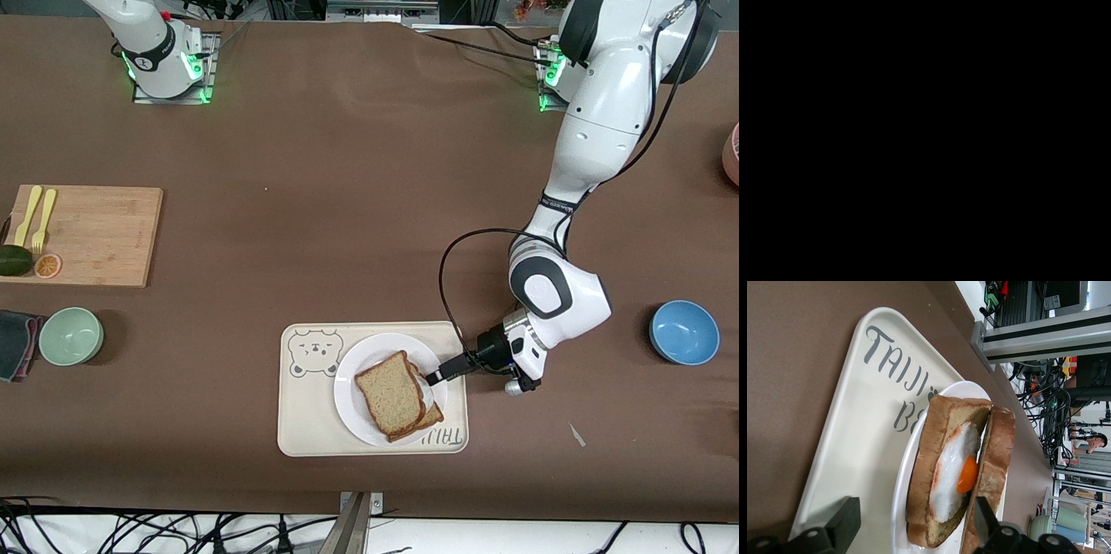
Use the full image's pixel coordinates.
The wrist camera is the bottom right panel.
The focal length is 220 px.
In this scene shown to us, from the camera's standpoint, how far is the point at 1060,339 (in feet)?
0.861

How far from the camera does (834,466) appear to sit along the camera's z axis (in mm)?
140

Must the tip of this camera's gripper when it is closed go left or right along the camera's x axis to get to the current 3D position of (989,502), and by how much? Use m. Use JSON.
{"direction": "right", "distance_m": 0.054}

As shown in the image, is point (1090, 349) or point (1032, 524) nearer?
point (1090, 349)

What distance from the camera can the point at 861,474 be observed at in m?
0.158

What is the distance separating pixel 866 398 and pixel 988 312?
0.210m

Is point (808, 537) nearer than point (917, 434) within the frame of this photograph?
Yes

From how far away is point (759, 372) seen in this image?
0.352ft

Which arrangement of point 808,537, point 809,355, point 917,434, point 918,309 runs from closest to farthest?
point 808,537 → point 809,355 → point 917,434 → point 918,309

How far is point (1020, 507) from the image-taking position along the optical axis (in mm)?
607

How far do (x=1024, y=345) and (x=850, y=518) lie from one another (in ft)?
0.912

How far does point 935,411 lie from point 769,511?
0.360 ft

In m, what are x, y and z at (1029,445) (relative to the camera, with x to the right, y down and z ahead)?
(0.302, 0.077, 0.672)

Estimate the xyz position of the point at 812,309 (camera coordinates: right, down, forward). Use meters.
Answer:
(-0.069, -0.065, 0.127)

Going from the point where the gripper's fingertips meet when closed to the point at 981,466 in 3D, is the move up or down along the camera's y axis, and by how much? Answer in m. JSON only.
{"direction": "up", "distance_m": 0.025}

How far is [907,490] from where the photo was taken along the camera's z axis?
0.554ft

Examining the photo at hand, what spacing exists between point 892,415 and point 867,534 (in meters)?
0.093

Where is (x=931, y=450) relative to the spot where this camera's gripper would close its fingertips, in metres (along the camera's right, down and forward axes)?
(0.011, -0.040, -0.003)

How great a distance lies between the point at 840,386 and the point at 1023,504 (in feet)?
2.139

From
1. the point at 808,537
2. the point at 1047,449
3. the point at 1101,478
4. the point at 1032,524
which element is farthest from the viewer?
the point at 1101,478

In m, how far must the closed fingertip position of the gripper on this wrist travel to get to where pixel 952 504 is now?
0.037

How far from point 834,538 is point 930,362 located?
168 mm

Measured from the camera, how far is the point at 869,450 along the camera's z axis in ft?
0.537

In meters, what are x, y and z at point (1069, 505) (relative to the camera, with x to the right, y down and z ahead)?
(0.613, 0.377, 0.962)

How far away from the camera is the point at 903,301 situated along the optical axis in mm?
192

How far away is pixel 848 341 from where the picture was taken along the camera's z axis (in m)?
0.148
